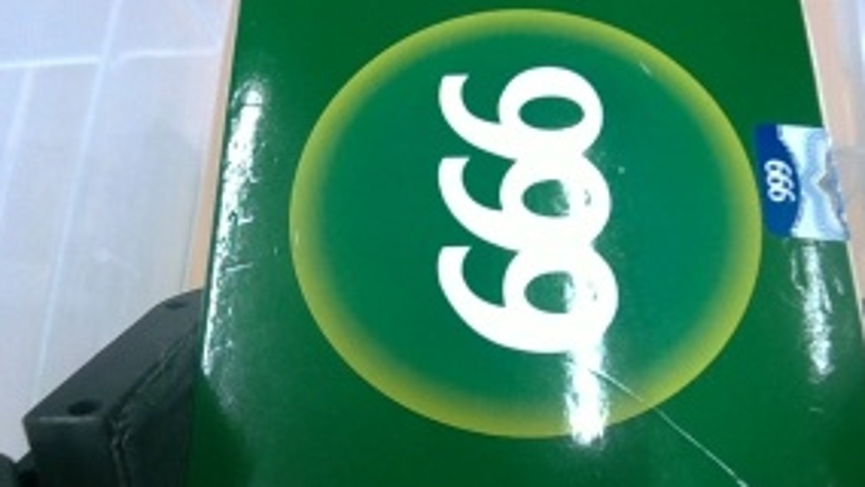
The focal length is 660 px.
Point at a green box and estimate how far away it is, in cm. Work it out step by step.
Location: (534, 391)
Edges: (211, 286), (851, 286)
Size in pixels = 851 - 211 = 640 px
Physical size ≈ 8.0 cm
Depth = focal length × physical size / size in pixels = 660 × 8.0 / 640 = 8.2 cm
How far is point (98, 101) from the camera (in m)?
0.263
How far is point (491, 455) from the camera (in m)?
0.077
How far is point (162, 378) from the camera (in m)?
0.074
